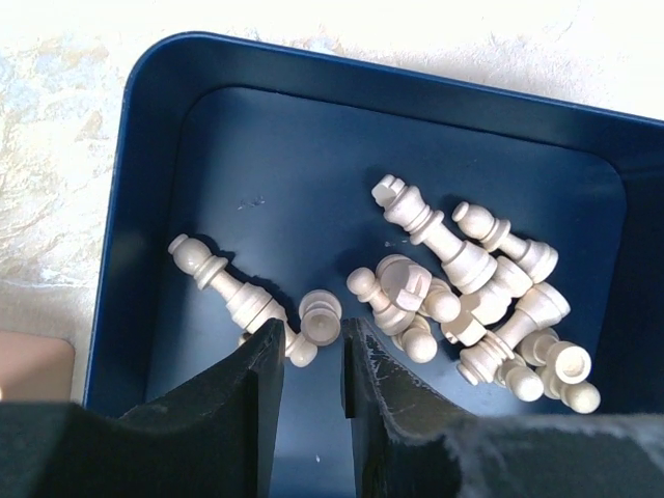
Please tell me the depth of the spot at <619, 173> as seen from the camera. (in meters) It's roughly 0.179 m from the lens.
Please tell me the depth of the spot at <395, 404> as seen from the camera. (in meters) It's roughly 0.078 m from the lens.
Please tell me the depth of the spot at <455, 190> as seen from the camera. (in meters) It's roughly 0.179 m from the lens.
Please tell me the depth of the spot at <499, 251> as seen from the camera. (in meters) It's roughly 0.177 m from the lens.
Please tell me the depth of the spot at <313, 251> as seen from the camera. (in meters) It's roughly 0.179 m from the lens.
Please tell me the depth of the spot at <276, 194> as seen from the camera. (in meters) It's roughly 0.177 m from the lens.
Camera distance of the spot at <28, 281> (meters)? The depth is 0.180 m.
